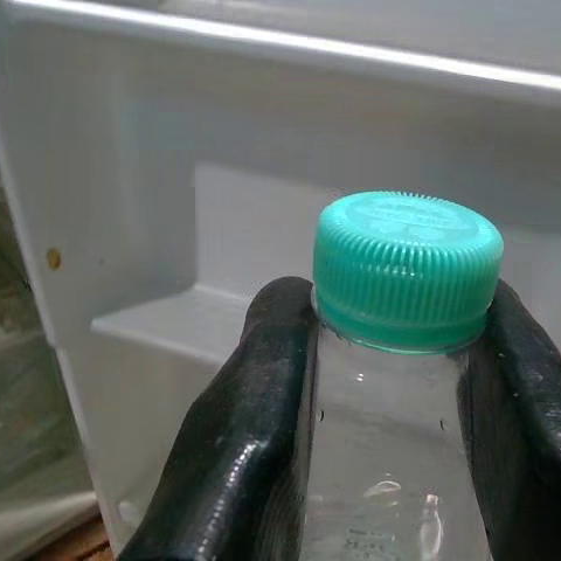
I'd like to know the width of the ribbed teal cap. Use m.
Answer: 0.030 m
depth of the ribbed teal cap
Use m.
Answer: 0.067 m
